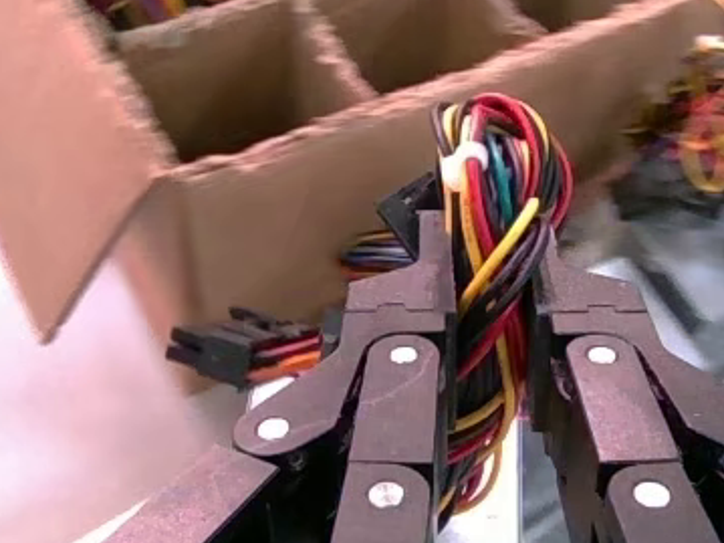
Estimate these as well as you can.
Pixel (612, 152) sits 20.8 inches from the camera.
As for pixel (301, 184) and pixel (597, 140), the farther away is pixel (597, 140).
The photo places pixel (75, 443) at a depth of 23.3 inches.
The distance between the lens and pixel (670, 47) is 18.6 inches.
